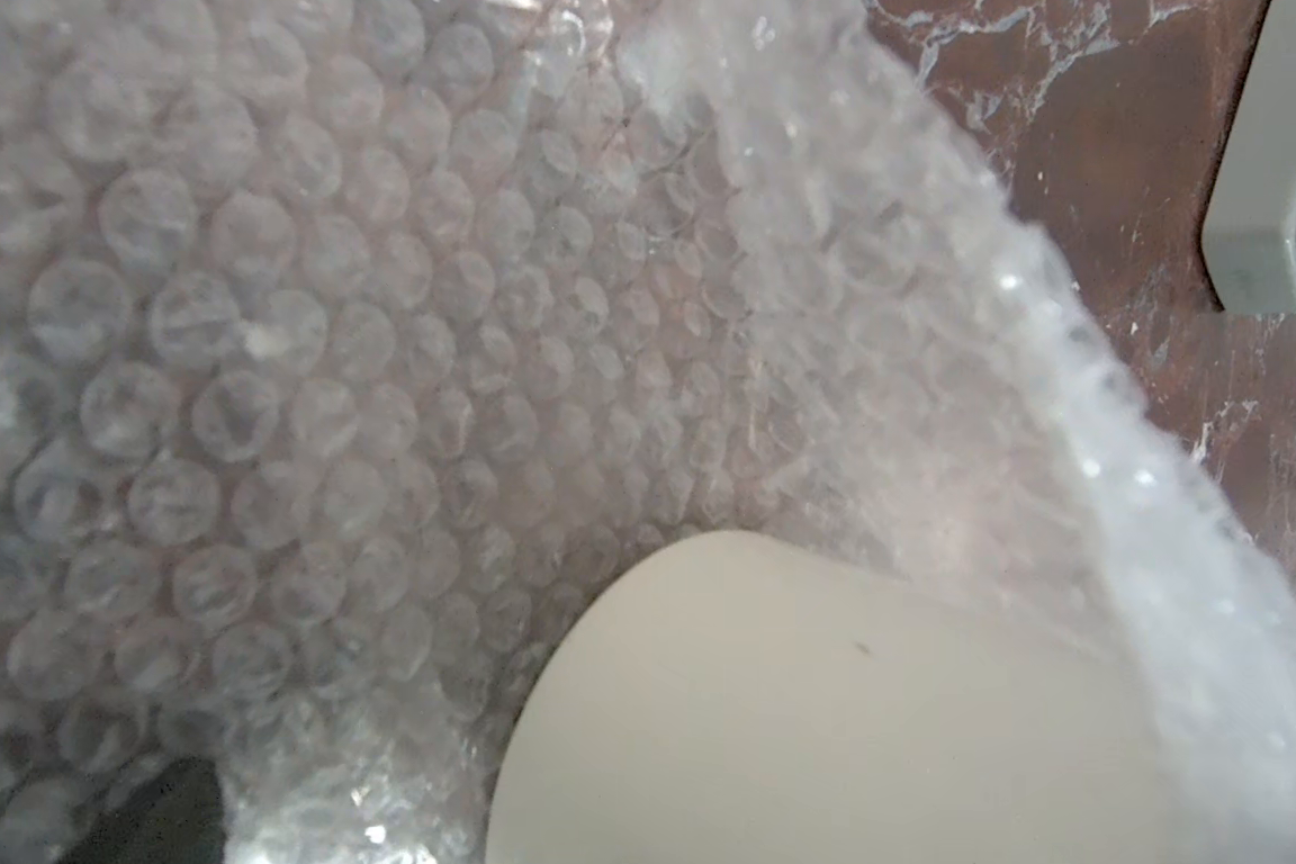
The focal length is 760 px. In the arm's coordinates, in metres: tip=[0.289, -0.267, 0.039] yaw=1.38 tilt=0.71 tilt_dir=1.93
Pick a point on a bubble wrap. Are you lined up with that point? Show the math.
Bubble wrap: pixel (237, 187)
Spot straight below the gripper: (469, 693)
Offset right in the picture: about -0.030 m
Offset up in the picture: about 0.071 m
Picture right, in the arm's axes = (cos(yaw), sin(yaw)) = (cos(1.38), sin(1.38)) = (0.190, 0.982)
Picture up, in the arm's axes = (-sin(yaw), cos(yaw)) = (-0.982, 0.190)
Move = offset right * picture right + offset up * picture up = -0.030 * (0.190, 0.982) + 0.071 * (-0.982, 0.190) = (-0.075, -0.016) m
Goal = tip + move = (0.289, -0.267) + (-0.075, -0.016) = (0.214, -0.283) m
Length of the move = sqrt((-0.075)^2 + (-0.016)^2) = 0.077 m
Lined up (within 0.02 m)? 0.077 >= 0.02, so no
